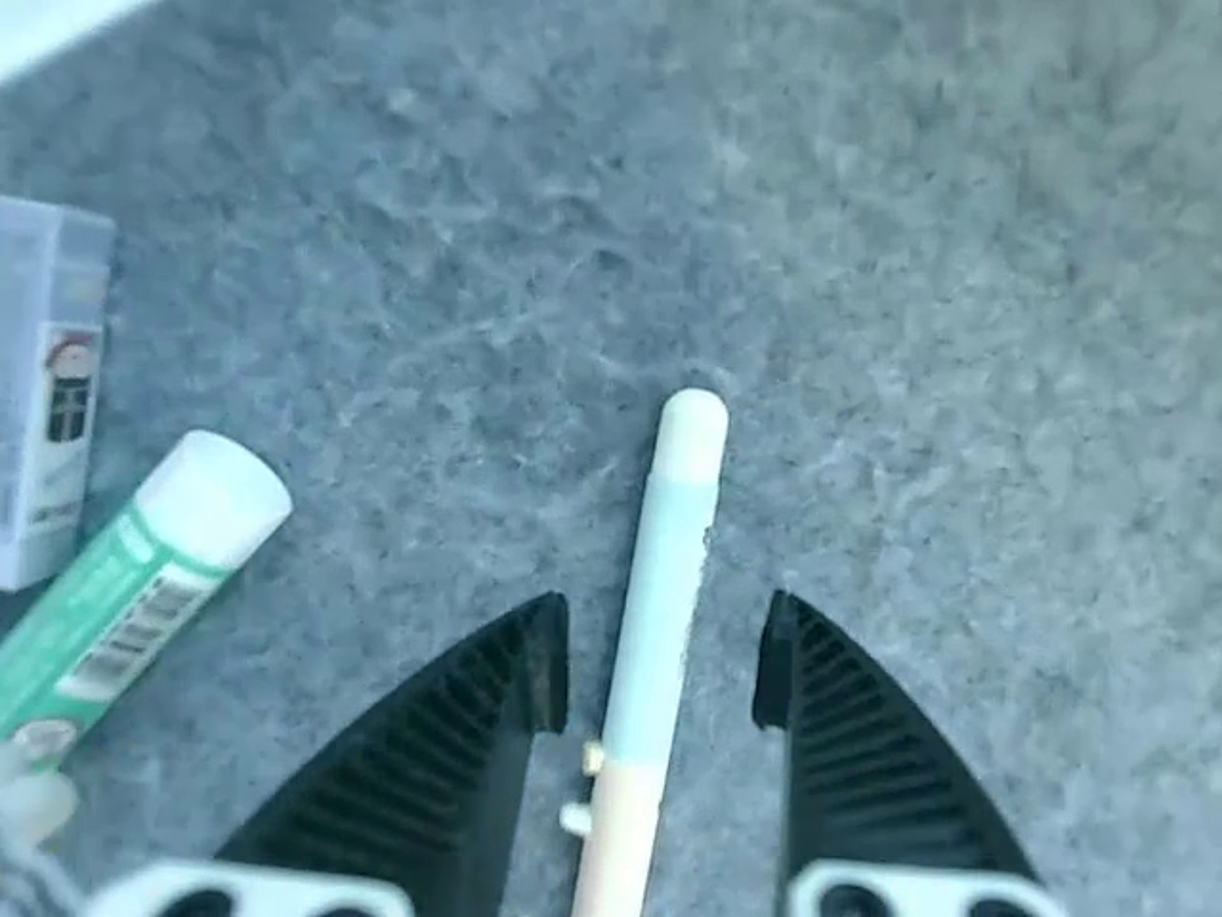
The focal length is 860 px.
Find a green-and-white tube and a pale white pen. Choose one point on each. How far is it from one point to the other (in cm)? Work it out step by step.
Green-and-white tube: at (134, 575), depth ~ 13.7 cm
Pale white pen: at (659, 575), depth ~ 15.0 cm
Offset across the image ~ 8.4 cm
Depth offset = 15.0 - 13.7 = 1.3 cm
Distance = sqrt(offset across the image**2 + depth offset**2) = sqrt(8.4**2 + 1.3**2) = 8.5 cm
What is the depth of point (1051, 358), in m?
0.156
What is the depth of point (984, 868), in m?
0.080
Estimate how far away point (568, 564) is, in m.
0.155
